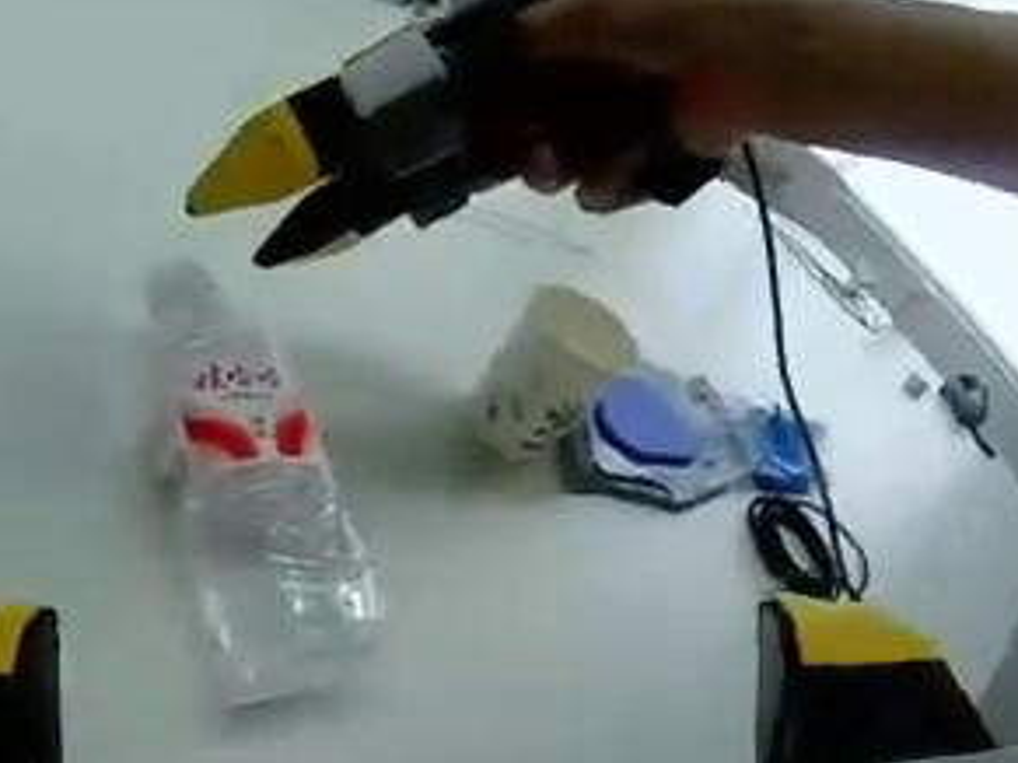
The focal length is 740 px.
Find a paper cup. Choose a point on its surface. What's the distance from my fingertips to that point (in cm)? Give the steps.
Where the fingertips would meet: pixel (394, 574), depth: about 12.4 cm
Paper cup: pixel (571, 348), depth: about 35.2 cm
Ahead = object depth - fingertip depth = 35.2 - 12.4 = 22.8 cm
Right of the fingertips: about 8.2 cm
Down from the fingertips: about -2.2 cm
Distance = sqrt(ahead^2 + right^2 + down^2) = sqrt(22.8^2 + 8.2^2 + (-2.2)^2) = 24.3 cm
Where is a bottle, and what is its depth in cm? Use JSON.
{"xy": [274, 561], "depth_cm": 22.0}
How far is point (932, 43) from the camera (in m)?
0.20
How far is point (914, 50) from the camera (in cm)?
20.8
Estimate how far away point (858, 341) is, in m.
1.24
